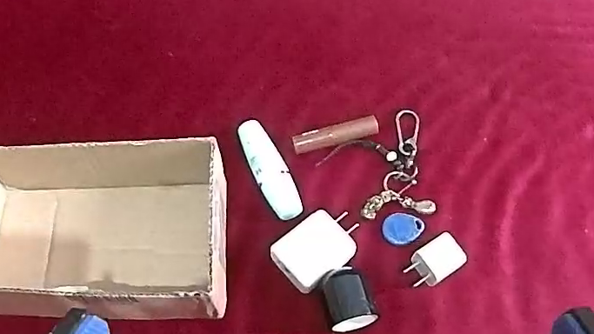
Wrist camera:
If a vertical crop line were drawn between the brown tube located at x=334, y=133 and the small white charger located at x=438, y=258, which side, left or right, should you keep to retain the small white charger located at x=438, y=258?
right

To tow the brown tube located at x=334, y=133 farther from the red sofa seat located at x=561, y=119, which way should the robot drag it, left or right?
left

Suppose the image were accidentally flipped top-to-bottom. On which side of centre would the small white charger located at x=438, y=258 then be, left or right?
right

Seen from the camera, does reaching the large white charger located at x=313, y=249 from its right put the hand between the red sofa seat located at x=561, y=119 and the large white charger located at x=313, y=249?
yes

